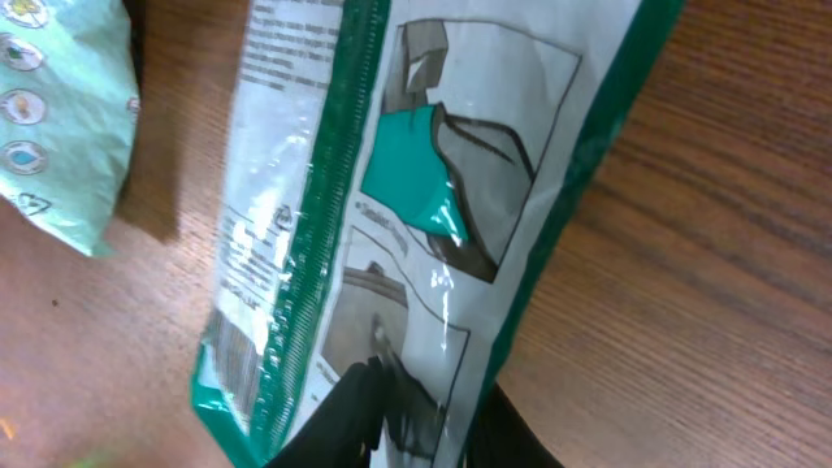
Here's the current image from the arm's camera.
1. How far forward is the teal packet at (x=68, y=76), measured from the fingertips along where the gripper points?
8.7 cm
2. Do you need to move left to be aligned with the teal packet at (x=68, y=76)?
yes
3. Along the gripper's own up/down axis, how far is the teal packet at (x=68, y=76) from the gripper's pointing line?
up 6.0 cm
